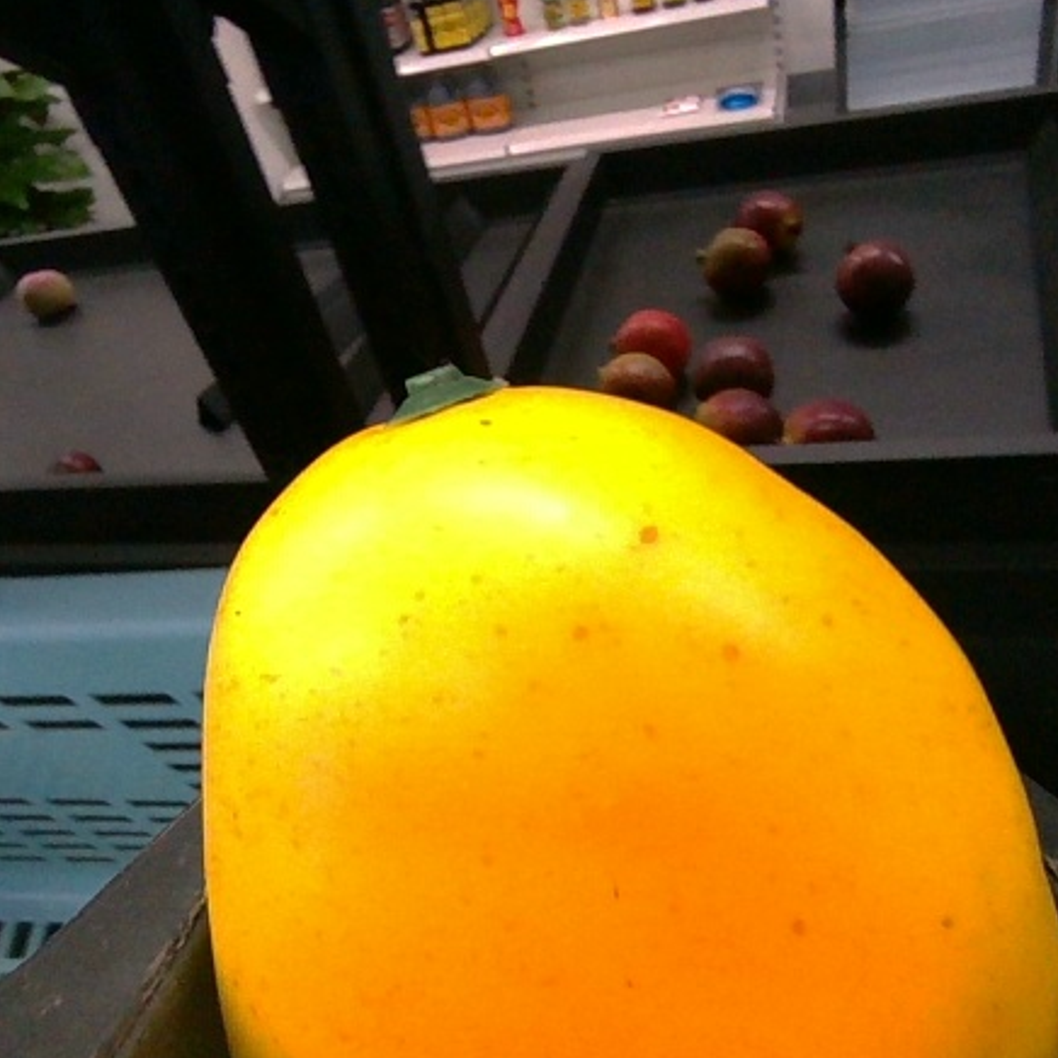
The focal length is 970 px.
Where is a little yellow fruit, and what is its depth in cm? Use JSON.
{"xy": [619, 799], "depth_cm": 6.0}
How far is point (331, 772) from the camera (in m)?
0.062
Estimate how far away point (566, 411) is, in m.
0.075
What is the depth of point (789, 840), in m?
0.060
